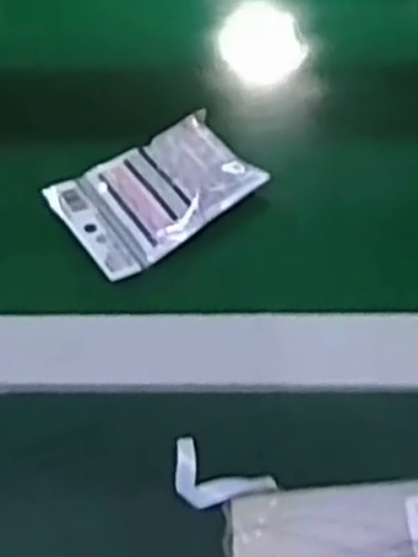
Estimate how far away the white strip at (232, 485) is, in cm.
51.7
